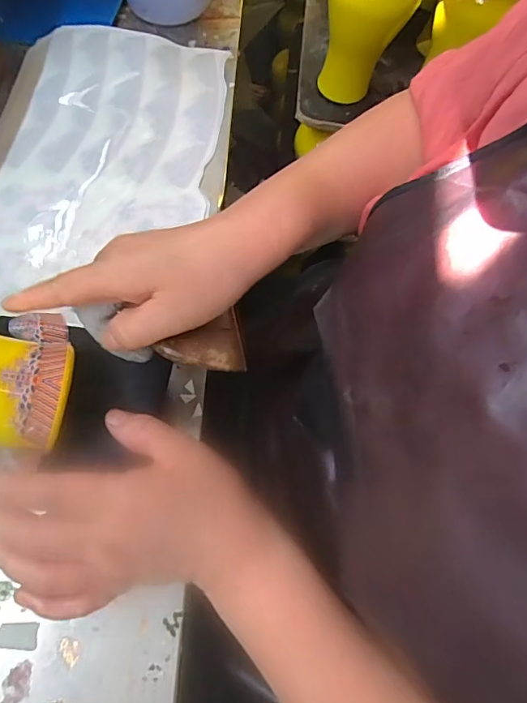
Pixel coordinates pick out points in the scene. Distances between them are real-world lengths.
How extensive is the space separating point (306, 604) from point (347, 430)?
0.324 feet

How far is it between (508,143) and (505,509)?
6.22 inches

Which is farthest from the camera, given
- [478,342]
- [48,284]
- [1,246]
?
[1,246]

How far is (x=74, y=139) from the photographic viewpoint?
0.45 m

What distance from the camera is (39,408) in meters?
0.26

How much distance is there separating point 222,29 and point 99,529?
1.961 ft

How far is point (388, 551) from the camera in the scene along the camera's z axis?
9.80 inches

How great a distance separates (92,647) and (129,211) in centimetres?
35.2

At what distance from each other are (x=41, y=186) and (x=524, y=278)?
426 millimetres

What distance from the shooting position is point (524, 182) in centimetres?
19.0

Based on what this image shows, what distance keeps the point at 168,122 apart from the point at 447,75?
298mm

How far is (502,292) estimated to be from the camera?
19.5 centimetres

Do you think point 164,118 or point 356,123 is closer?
point 356,123

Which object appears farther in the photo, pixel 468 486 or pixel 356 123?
pixel 356 123

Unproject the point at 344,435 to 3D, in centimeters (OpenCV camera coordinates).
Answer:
(4.2, 4.4, 27.2)

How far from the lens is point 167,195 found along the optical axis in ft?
1.44

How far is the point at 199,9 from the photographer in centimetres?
54.3

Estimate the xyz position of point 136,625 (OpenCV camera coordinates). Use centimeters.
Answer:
(-9.1, 18.5, 33.1)

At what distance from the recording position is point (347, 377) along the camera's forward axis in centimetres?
26.7

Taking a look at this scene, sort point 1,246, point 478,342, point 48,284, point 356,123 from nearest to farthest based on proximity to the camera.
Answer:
point 478,342 → point 48,284 → point 356,123 → point 1,246

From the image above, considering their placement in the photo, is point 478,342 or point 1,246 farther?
point 1,246

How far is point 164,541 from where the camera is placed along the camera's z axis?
0.880 feet

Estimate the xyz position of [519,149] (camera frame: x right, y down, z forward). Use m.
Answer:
(0.110, -0.091, 0.207)
